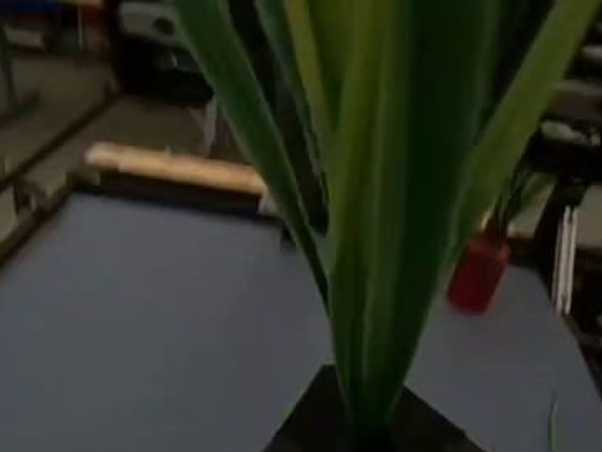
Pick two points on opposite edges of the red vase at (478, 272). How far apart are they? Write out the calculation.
Physical span ≈ 11.0 cm
Edge pixels: (460, 310), (497, 234)
Span in pixels = √((497 - 460)² + (310 - 234)²) = 85 px
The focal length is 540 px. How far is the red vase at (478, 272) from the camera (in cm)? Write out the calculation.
Distance = focal length · physical span / span in pixels = 540 · 11.0 / 85 = 69.9 cm
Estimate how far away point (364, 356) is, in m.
0.08
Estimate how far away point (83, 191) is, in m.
0.81
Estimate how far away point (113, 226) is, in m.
0.76
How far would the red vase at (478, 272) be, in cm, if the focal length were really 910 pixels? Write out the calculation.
Distance = focal length · physical span / span in pixels = 910 · 11.0 / 85 = 117.8 cm
